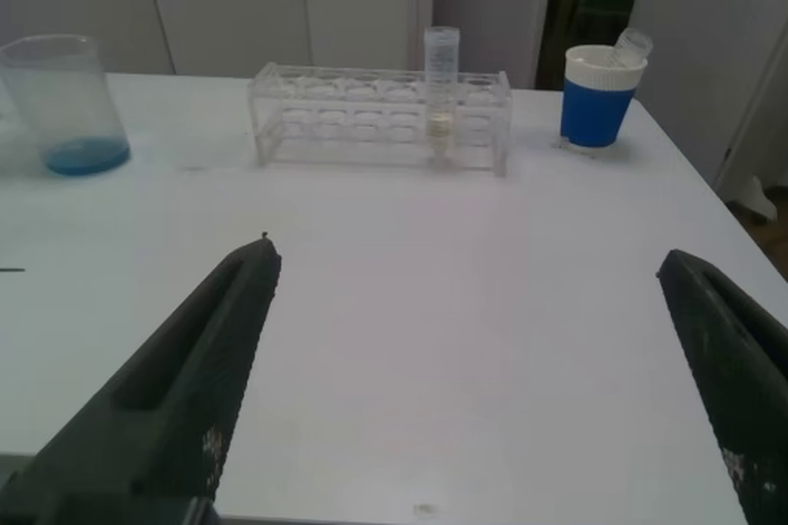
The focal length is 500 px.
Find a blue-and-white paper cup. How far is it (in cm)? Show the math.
Location: (601, 85)
Edges: (600, 147), (607, 47)
Size in pixels = √((607 - 600)² + (147 - 47)²) = 100 px
Actual size ≈ 9.9 cm
Distance from the camera = focal length · actual size / size in pixels = 500 · 9.9 / 100 = 49.5 cm
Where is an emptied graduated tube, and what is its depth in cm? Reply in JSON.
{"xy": [439, 36], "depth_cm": 42.4}
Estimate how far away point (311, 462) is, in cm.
24.7
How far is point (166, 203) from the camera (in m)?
0.428
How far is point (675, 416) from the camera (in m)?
0.275
